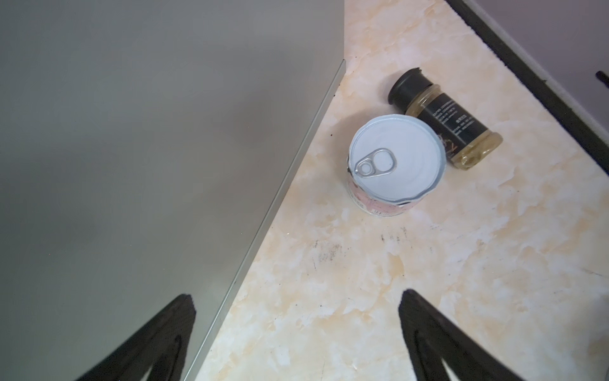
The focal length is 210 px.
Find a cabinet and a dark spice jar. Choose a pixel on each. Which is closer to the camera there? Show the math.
Cabinet: pixel (165, 148), depth ≈ 9.6 cm
Dark spice jar: pixel (445, 118), depth ≈ 20.3 cm
Depths: 9.6 < 20.3
Answer: cabinet
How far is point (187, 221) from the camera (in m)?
0.126
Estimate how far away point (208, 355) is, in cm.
21.7
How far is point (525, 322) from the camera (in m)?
0.175
